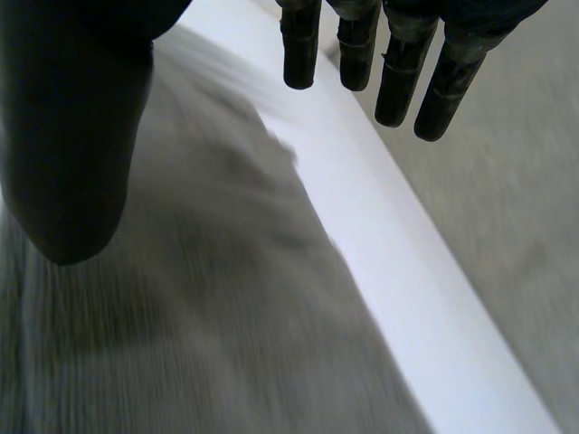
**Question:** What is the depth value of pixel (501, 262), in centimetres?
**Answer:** 56.1 centimetres

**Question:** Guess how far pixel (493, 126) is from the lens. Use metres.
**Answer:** 0.589 metres

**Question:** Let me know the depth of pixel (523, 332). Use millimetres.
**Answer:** 532 millimetres

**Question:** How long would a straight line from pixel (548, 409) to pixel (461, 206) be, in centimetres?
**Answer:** 31.8 centimetres

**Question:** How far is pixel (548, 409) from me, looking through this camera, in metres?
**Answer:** 0.503 metres

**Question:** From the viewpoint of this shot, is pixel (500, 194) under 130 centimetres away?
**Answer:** yes

